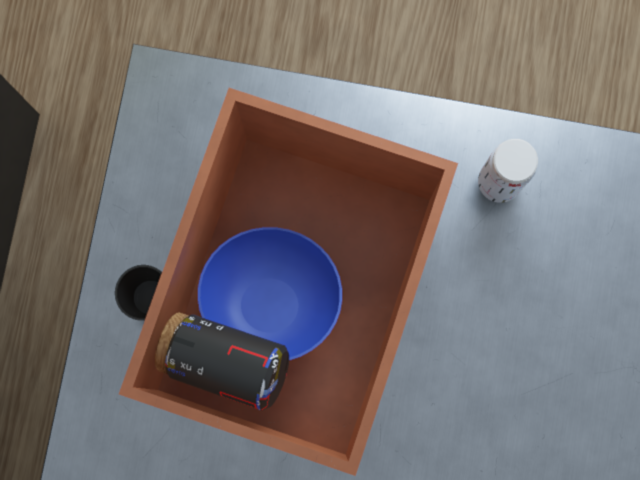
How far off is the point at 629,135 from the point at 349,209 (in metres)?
0.41

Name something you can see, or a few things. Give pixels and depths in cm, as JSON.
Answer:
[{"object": "cup", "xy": [137, 290], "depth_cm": 165.5}]

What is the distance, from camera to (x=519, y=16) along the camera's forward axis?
2.41m

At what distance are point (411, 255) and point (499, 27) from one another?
2.998ft

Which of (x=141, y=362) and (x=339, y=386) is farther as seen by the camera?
(x=339, y=386)

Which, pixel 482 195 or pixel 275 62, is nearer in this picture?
pixel 482 195

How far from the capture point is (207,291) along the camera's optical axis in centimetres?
155.6

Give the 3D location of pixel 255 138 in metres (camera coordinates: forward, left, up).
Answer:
(1.657, 0.090, 0.142)

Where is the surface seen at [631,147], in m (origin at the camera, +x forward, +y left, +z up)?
(1.684, -0.443, 0.132)

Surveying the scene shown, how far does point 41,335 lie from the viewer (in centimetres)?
232.7

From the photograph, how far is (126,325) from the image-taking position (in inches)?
65.05

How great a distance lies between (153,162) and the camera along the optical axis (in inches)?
66.32

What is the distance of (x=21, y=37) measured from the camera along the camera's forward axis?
2413 millimetres

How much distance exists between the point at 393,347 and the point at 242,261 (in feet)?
0.89

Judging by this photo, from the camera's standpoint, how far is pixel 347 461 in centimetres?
140.8

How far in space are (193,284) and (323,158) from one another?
0.822 ft

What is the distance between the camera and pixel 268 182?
1.68 m

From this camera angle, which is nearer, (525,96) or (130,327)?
(130,327)
